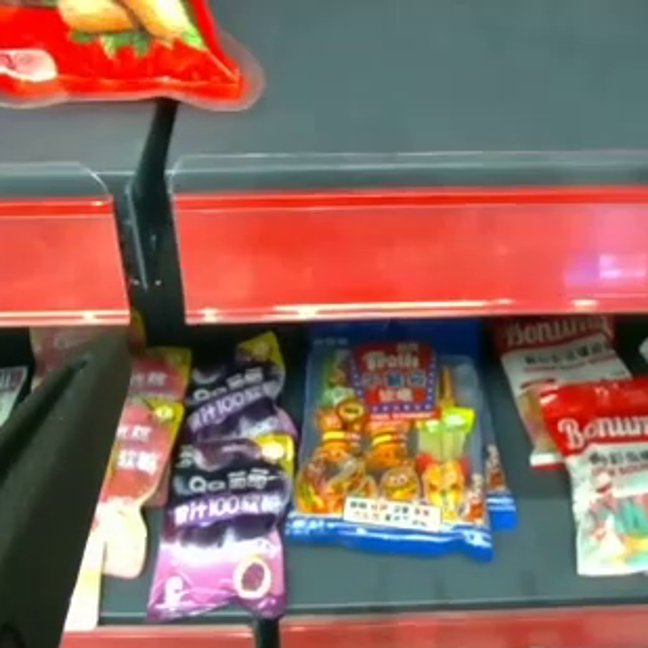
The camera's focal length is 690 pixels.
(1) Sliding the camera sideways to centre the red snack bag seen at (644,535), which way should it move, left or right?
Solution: right
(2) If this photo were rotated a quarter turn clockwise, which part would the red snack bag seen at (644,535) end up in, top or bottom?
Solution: bottom
